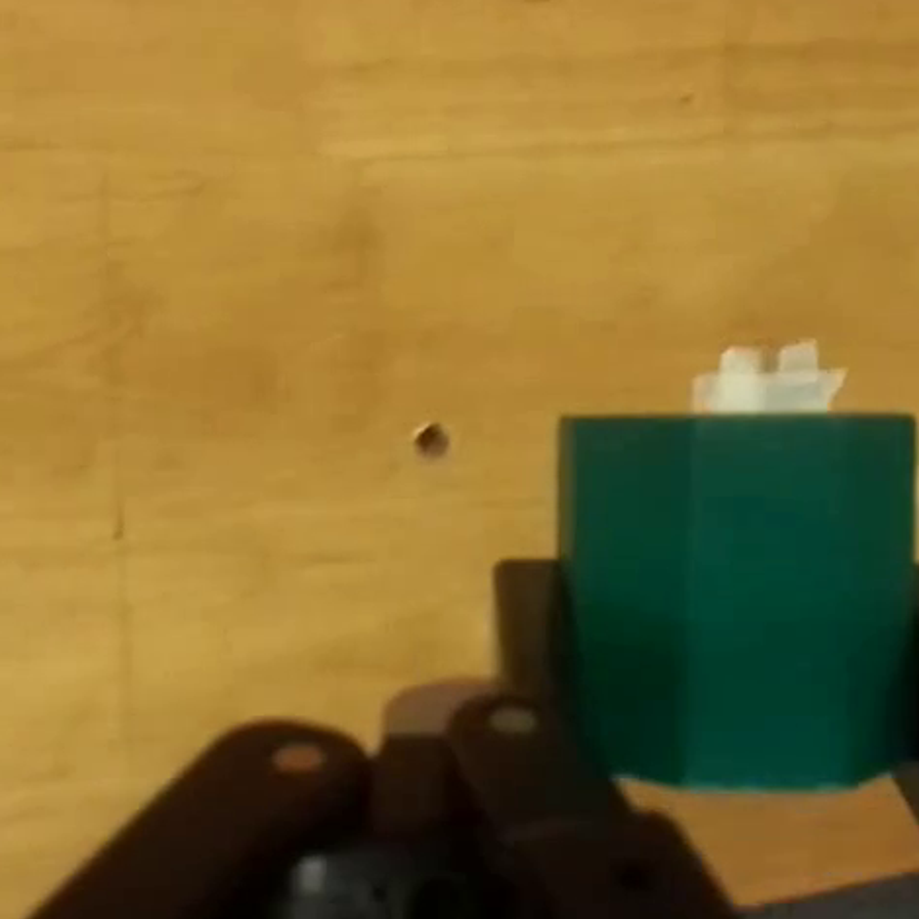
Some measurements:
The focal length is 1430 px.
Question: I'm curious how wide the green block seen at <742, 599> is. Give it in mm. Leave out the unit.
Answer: 36

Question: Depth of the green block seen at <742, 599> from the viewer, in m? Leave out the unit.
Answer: 0.145

